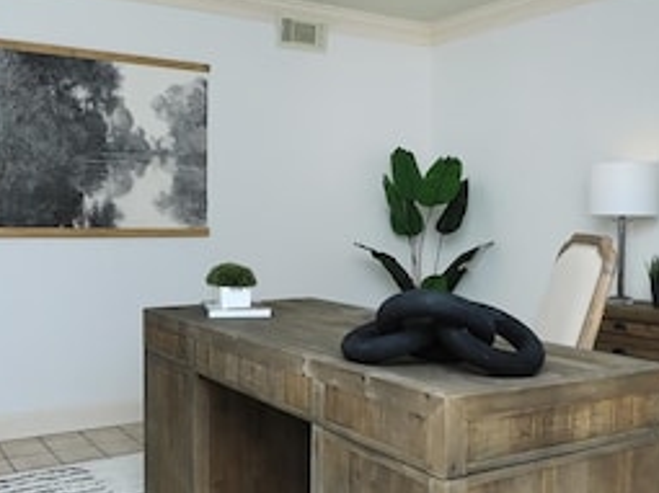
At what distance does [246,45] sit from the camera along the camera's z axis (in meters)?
4.69

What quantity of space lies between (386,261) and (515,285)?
0.83 m

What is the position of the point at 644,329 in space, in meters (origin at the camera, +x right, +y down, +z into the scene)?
(1.48, 0.38, 3.63)

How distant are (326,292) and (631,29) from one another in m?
2.44

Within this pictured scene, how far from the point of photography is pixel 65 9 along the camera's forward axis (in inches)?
160

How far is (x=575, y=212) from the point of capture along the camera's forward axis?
14.8ft

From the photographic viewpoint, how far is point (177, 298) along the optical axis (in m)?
4.49

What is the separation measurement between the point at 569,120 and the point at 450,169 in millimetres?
812

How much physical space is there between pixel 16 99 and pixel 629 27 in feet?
10.9

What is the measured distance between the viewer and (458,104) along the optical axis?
526 centimetres

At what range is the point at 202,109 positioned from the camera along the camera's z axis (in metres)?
4.51

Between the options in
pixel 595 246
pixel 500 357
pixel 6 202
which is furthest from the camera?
pixel 6 202

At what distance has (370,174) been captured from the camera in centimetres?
528

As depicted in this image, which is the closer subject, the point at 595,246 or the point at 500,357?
the point at 500,357

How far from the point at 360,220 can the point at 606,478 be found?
11.9 feet

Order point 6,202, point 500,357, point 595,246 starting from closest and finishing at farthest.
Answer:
point 500,357 < point 595,246 < point 6,202

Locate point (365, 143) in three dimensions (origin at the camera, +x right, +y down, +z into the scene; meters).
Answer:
(0.24, -0.72, 5.24)

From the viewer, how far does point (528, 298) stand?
4799 mm

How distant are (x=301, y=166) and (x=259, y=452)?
8.62 feet

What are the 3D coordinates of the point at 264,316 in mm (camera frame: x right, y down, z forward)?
(-229, 239, 2634)

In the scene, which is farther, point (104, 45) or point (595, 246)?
point (104, 45)

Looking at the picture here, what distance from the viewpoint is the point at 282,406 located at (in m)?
2.02
